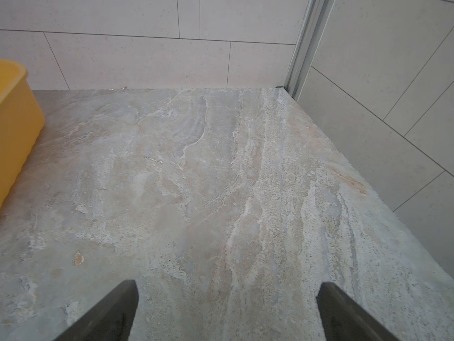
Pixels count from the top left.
Should the TCP slide left or right to align with the yellow storage box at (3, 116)? -> Should be left.
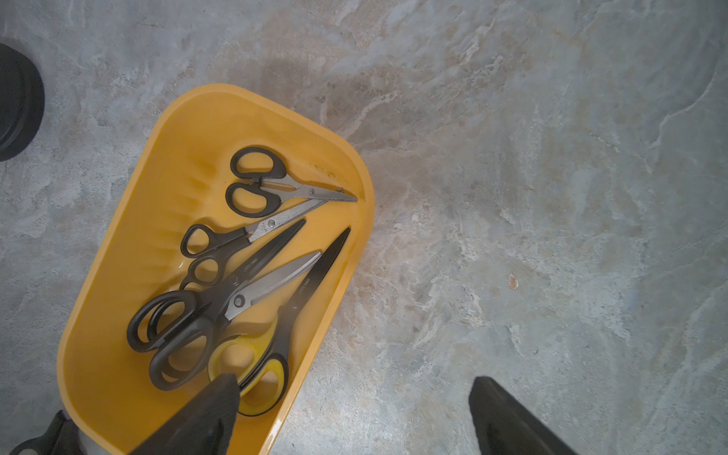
Should the TCP slide left or right to align with the yellow-and-black-handled scissors at (269, 345)? -> Should be left.
